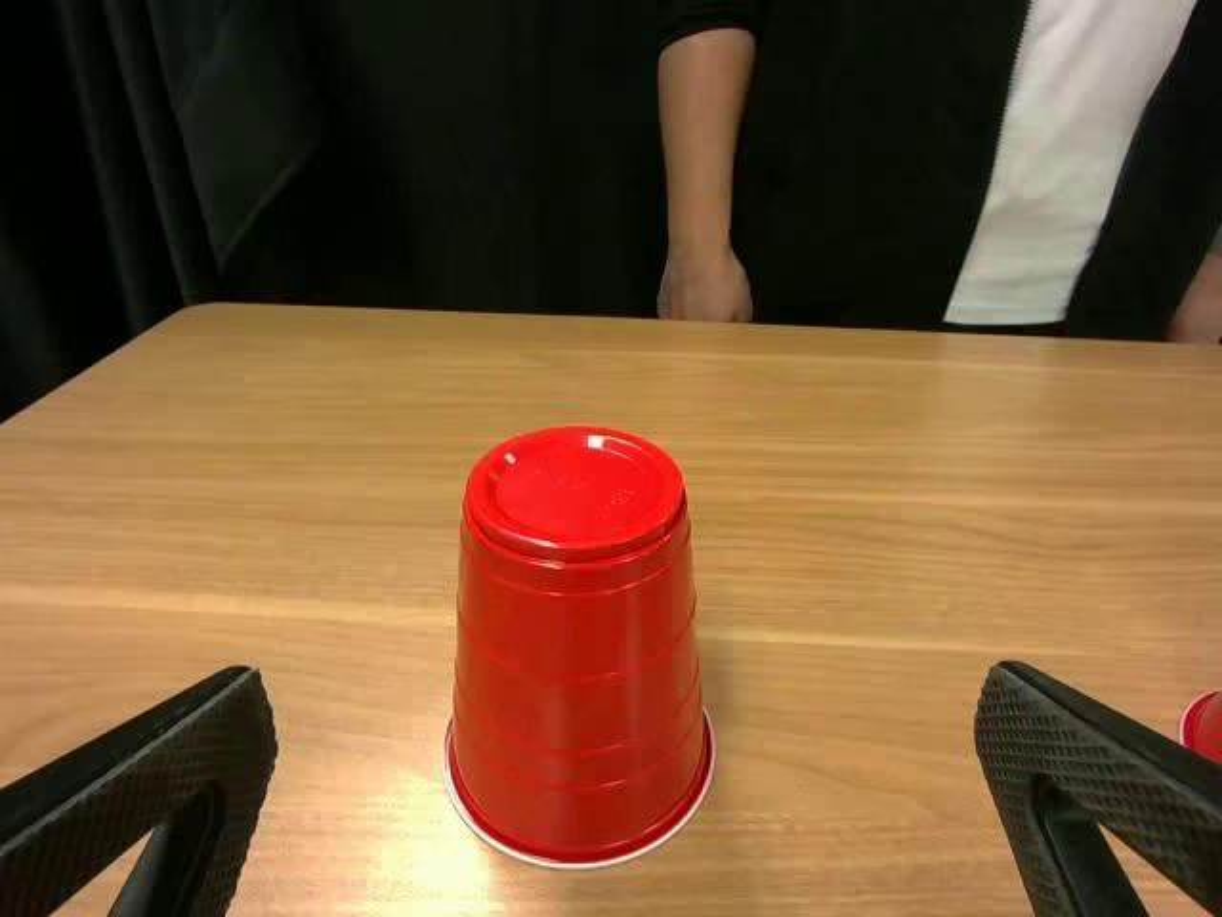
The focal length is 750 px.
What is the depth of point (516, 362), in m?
0.540
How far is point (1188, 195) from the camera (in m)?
0.596
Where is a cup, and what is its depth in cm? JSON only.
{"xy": [579, 740], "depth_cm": 20.5}
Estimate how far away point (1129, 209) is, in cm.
60.2
